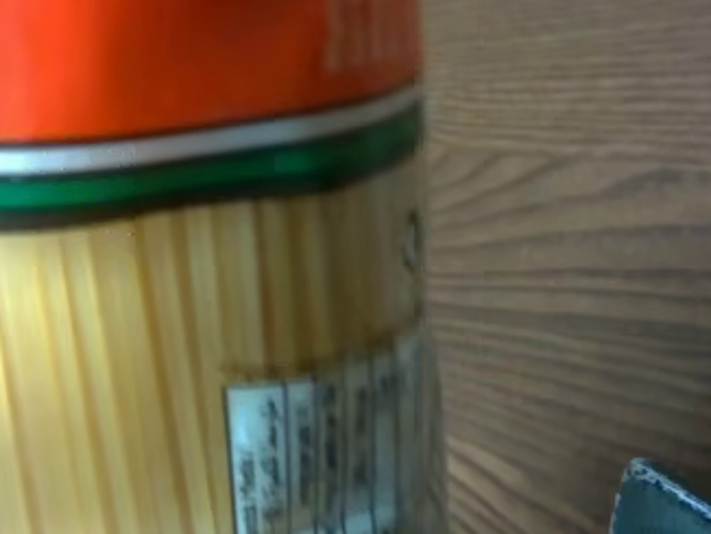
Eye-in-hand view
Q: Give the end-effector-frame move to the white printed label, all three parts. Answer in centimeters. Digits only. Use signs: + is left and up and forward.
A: [-0.7, 2.2, -2.1]
